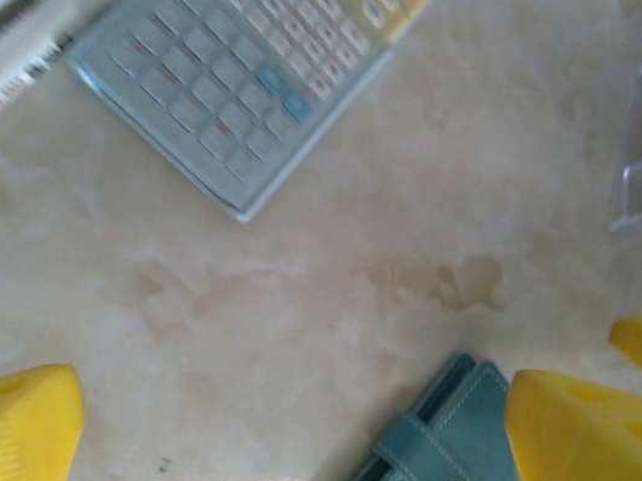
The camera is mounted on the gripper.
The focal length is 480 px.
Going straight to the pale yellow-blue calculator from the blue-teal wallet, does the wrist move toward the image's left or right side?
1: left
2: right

1

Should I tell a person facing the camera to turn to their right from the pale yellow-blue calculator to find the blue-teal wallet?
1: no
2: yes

1

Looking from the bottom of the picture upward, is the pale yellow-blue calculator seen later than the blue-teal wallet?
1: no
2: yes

2

